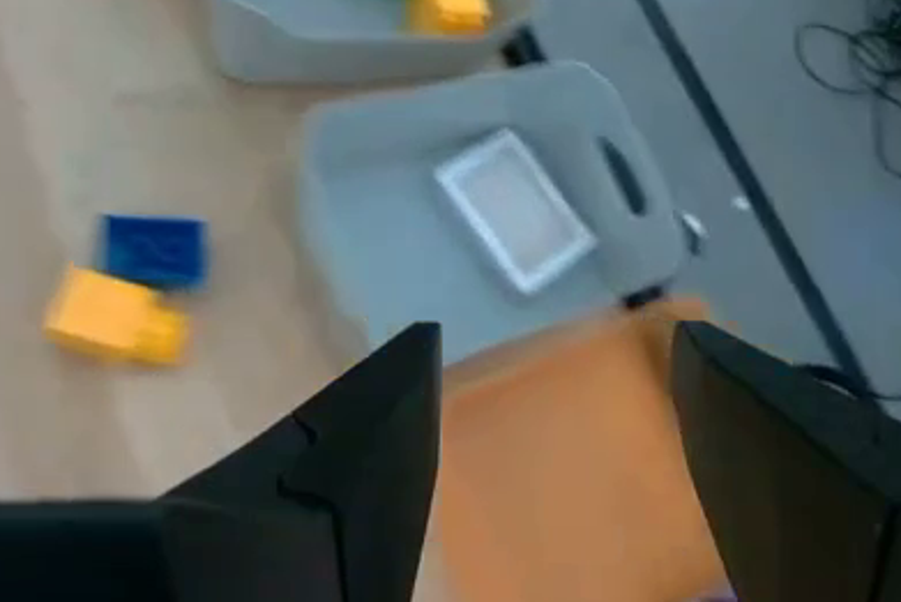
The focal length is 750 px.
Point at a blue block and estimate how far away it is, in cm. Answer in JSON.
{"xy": [153, 250], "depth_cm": 36.5}
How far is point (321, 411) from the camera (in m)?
0.075
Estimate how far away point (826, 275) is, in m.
1.804
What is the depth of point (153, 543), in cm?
3.4
